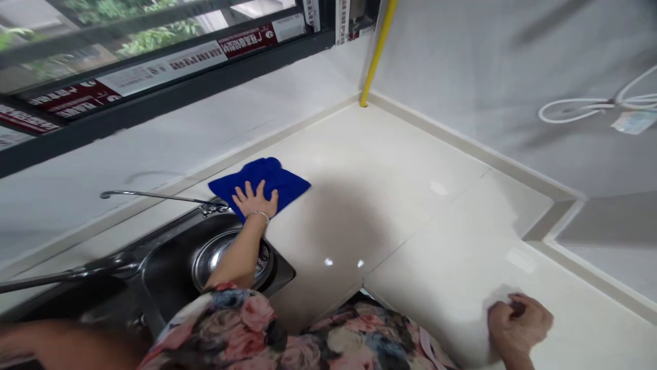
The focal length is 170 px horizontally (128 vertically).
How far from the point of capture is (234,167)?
0.529 metres

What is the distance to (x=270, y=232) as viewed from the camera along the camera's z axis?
1.475ft

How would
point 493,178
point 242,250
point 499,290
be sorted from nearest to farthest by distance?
1. point 242,250
2. point 499,290
3. point 493,178

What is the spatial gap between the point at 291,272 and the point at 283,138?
0.543 metres

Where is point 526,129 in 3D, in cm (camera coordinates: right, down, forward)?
(47.9, -18.1, 41.6)

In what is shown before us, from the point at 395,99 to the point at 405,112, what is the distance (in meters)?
0.067

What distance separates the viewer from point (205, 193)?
0.511 meters

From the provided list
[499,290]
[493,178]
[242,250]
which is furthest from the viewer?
[493,178]

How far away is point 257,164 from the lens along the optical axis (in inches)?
21.11

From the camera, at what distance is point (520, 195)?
0.505 meters

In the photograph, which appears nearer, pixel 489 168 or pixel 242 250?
pixel 242 250

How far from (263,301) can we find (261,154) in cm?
49.0

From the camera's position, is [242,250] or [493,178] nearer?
[242,250]

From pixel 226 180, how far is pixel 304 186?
9.66 inches

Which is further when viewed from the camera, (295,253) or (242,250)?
(295,253)

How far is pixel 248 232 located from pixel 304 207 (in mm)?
154

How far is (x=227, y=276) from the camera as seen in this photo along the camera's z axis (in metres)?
0.300

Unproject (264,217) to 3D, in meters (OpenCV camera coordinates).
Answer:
(-0.178, 0.111, 0.434)

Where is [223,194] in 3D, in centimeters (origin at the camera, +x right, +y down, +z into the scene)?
(-33.2, 3.9, 50.3)

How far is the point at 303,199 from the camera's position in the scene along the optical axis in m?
0.482

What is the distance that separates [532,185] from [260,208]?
0.827m

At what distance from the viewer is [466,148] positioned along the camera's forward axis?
0.550 meters

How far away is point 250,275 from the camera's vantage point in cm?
31.8
